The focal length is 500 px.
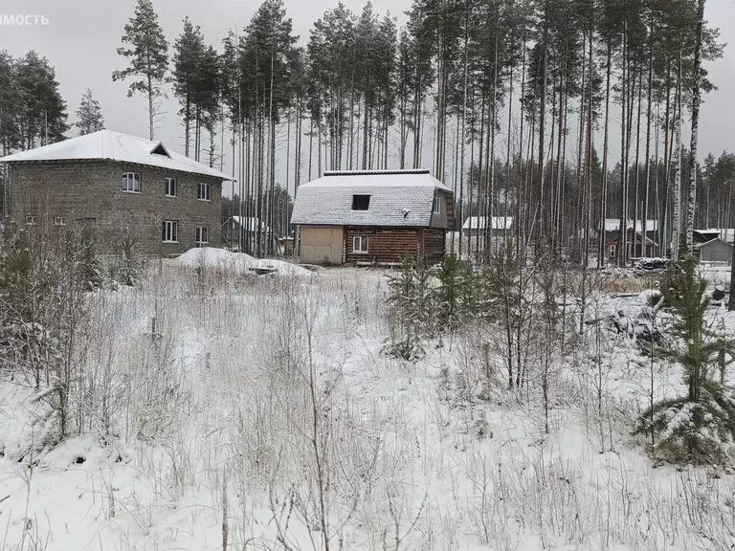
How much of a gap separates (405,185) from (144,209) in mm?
14589

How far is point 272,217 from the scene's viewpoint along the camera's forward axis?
1257 inches

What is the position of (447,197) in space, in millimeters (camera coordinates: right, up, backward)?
(4917, 4800, -31108)

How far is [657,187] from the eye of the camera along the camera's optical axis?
28.9 metres

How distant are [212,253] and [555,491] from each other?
56.8 feet

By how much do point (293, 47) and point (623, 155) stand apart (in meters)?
20.8

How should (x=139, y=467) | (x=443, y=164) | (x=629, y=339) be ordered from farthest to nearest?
(x=443, y=164)
(x=629, y=339)
(x=139, y=467)

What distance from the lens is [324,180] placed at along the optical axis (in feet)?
101

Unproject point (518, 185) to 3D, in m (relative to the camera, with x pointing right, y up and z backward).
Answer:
(1.96, 1.18, -6.58)

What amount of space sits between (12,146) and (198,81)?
63.2 ft

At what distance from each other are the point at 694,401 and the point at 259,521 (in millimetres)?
4349

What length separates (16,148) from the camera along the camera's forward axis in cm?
4318

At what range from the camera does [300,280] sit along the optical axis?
1412 centimetres

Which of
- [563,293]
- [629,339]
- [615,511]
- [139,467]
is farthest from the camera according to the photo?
[629,339]

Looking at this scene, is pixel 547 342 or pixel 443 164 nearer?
pixel 547 342

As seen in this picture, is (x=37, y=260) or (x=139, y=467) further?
(x=37, y=260)

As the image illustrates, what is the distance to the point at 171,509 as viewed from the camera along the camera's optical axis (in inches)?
184

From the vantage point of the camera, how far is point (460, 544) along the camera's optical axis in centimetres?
417

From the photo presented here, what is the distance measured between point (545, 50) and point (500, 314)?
24480 mm

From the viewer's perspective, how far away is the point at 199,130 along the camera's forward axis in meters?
39.3

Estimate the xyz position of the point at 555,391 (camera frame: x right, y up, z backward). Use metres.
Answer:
(2.62, -1.62, -7.06)

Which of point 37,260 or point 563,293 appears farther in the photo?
point 563,293

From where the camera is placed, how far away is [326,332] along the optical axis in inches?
433
